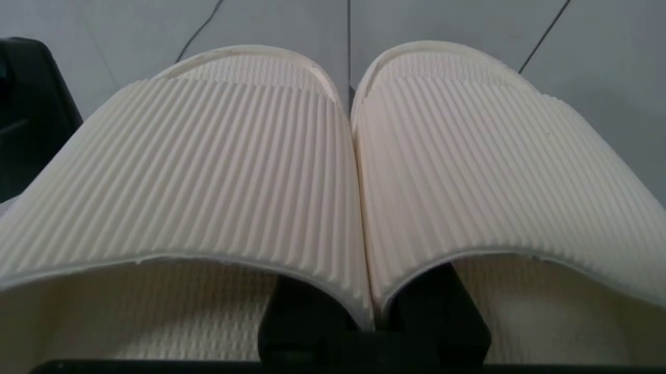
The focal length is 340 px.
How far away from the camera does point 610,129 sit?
25.2 centimetres

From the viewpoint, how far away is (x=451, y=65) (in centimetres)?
16.5

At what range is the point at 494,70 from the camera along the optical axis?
0.535 ft

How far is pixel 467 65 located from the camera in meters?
0.17

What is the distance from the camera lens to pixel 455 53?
174mm
